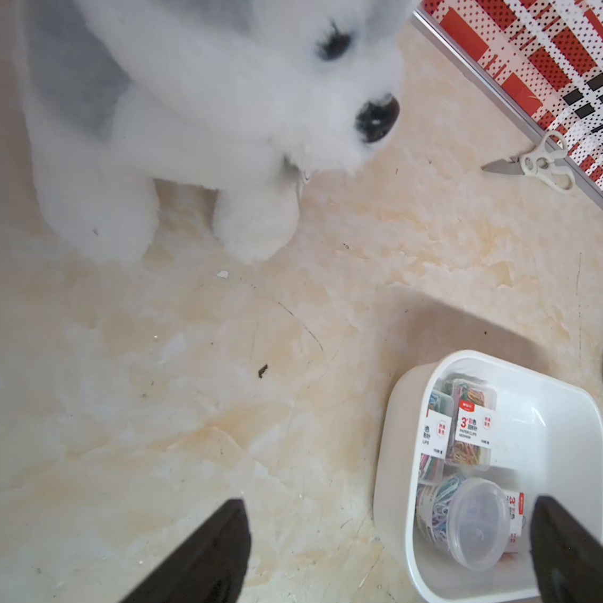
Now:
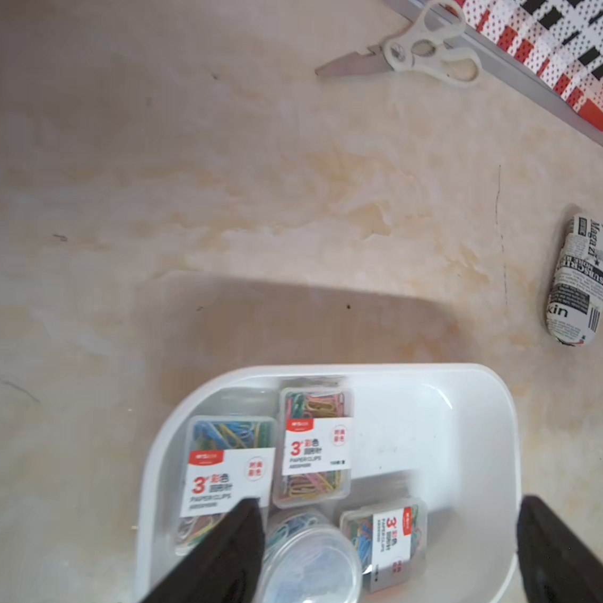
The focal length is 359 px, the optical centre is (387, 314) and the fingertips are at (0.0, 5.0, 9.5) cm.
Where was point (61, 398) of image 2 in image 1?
[333, 350]
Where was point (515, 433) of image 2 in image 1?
out of view
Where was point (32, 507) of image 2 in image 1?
[309, 420]
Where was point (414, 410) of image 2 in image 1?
[520, 422]
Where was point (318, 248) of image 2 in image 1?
[472, 286]
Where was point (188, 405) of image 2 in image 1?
[443, 365]
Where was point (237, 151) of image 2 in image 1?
[436, 211]
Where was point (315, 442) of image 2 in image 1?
[474, 422]
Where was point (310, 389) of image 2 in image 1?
[471, 382]
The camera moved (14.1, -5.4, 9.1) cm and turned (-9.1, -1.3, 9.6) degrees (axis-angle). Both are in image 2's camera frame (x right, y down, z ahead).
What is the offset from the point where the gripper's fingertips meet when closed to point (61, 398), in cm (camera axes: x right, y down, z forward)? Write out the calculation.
In image 1: (333, 350)
Lens distortion: small
Without the rotation = (333, 350) rotated by (9.1, 1.3, -9.6) degrees = (343, 301)
Shift in x = 343 − 61 = 282 px
Pixels from centre = 343 − 387 = -44 px
Depth = (focal length × move right − pixels from centre × move ahead) ÷ shift = (359 × 14.1 − (-44) × 9.1) ÷ 282 = (5061.9 − (-400.4)) ÷ 282 = 5462.3 ÷ 282 = 19.4 cm
Right of the camera ≈ -17.7 cm
Down from the camera ≈ 4.3 cm
From the fingertips = (right, down, depth) − fingertips = (-17.7, 4.3, 19.4) − (0.0, 5.0, 9.5) = (-17.7, -0.7, 9.9) cm
Would the fingertips close on that exact spot? no
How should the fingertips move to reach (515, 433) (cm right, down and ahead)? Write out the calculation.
In image 1: out of view, so can't triangulate
Depth ≈ 27.4 cm
Right of the camera ≈ 9.8 cm
Down from the camera ≈ 8.5 cm
From the fingertips = (right, down, depth) − fingertips = (9.8, 8.5, 27.4) − (0.0, 5.0, 9.5) = (9.8, 3.5, 17.9) cm
Would the fingertips close on that exact spot? no
